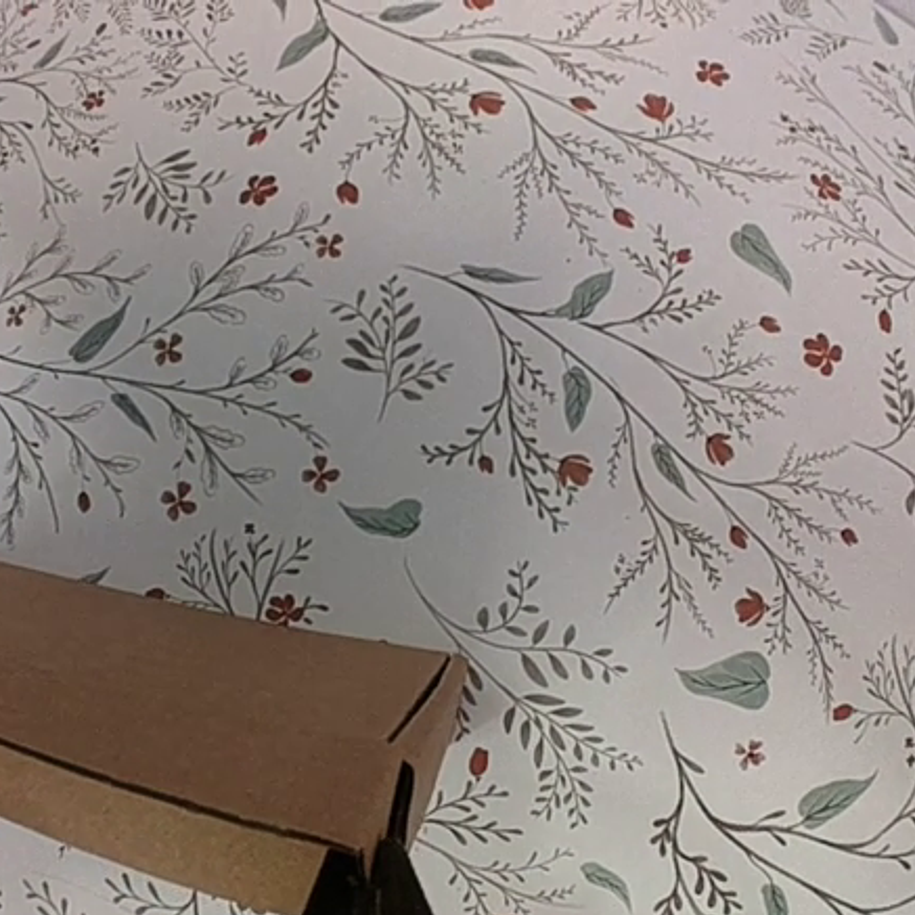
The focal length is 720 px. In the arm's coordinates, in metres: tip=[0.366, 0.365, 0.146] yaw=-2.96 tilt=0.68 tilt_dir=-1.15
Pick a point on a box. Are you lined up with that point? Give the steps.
Box: at (202, 748)
Where the gripper would land if lowered straight down: (443, 748)
Offset right in the image ≈ -0.025 m
Offset up in the image ≈ 0.017 m
Image right, in the arm's axes = (cos(yaw), sin(yaw)) = (cos(-2.96), sin(-2.96)) = (-0.984, -0.181)
Image up, in the arm's axes = (-sin(yaw), cos(yaw)) = (0.181, -0.984)
Move = offset right × image right + offset up × image up = -0.025 × (-0.984, -0.181) + 0.017 × (0.181, -0.984) = (0.028, -0.012) m
New position = tip + move = (0.366, 0.365) + (0.028, -0.012) = (0.394, 0.353) m
Distance to move = √(0.028² + (-0.012)²) = 0.030 m
Lined up (within 0.02 m)? 0.030 ≥ 0.02, so no
